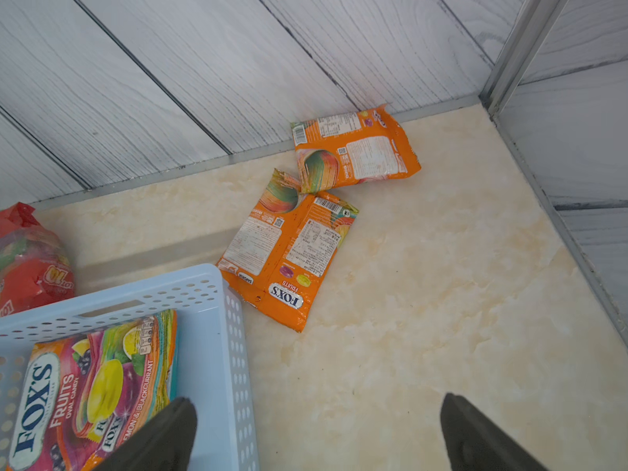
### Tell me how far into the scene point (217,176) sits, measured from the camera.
About 0.415 m

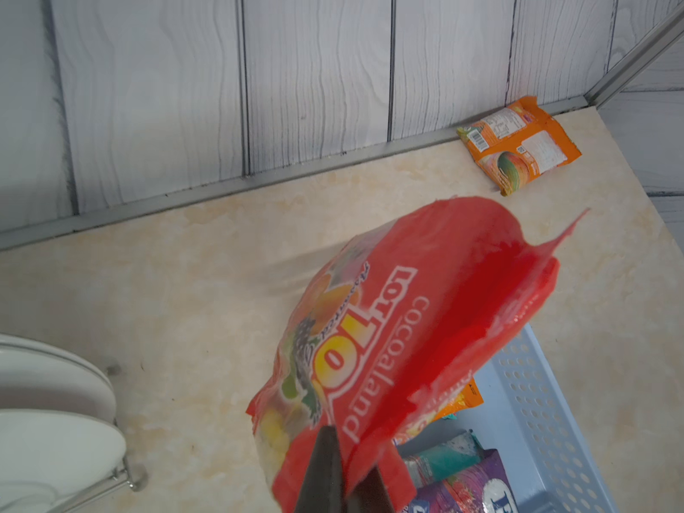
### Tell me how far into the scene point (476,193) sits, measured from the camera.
About 0.469 m

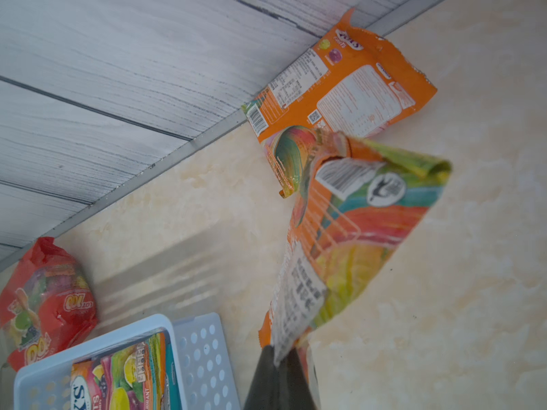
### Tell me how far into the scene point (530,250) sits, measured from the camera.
About 0.176 m

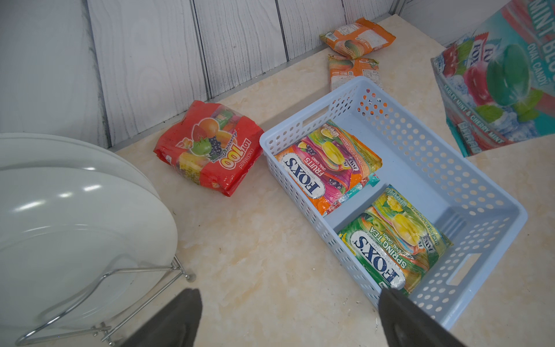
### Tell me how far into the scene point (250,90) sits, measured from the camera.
About 0.459 m

